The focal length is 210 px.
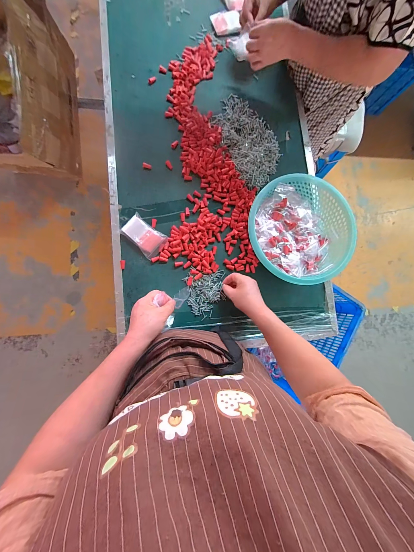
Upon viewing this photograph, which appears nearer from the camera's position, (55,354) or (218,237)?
(218,237)

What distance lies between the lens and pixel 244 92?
654 millimetres

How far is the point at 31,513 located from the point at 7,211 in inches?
59.73

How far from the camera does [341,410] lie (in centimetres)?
28.3

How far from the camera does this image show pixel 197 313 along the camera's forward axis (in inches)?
22.04

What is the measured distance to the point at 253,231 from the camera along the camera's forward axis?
0.503 metres

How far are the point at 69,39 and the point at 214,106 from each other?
1.495 meters

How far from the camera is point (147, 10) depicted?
0.640 m

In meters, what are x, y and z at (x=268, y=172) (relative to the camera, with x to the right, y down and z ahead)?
(0.183, -0.307, 0.629)

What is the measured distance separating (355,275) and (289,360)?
144.8cm

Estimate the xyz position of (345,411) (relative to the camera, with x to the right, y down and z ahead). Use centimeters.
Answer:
(18.3, 18.0, 28.1)

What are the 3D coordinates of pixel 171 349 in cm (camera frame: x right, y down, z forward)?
(-6.2, 12.8, 36.9)

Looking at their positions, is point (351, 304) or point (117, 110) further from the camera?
point (351, 304)

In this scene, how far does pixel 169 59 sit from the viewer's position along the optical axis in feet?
2.066

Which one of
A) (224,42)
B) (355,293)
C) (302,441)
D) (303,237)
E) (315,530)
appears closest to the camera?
(315,530)

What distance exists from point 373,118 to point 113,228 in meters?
2.224

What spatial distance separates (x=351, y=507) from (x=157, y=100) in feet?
2.806

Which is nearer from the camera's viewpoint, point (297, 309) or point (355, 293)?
point (297, 309)

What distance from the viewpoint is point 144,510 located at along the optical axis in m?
0.146

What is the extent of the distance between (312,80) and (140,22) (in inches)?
21.41

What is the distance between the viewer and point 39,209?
124.0cm

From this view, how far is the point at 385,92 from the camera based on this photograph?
1.524 m

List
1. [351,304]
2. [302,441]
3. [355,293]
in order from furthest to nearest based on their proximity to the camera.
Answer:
1. [355,293]
2. [351,304]
3. [302,441]
